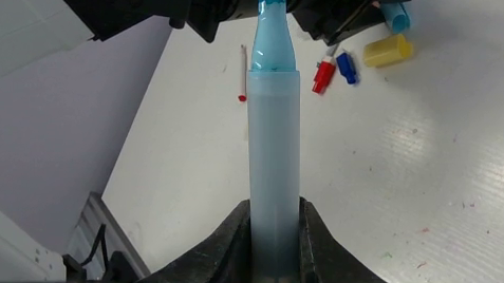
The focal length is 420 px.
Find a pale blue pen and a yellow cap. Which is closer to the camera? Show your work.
Pale blue pen: at (273, 76), depth ≈ 10.5 cm
Yellow cap: at (394, 49), depth ≈ 37.7 cm
Depths: 10.5 < 37.7
Answer: pale blue pen
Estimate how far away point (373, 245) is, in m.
0.36
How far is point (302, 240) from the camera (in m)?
0.10
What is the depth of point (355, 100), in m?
0.42
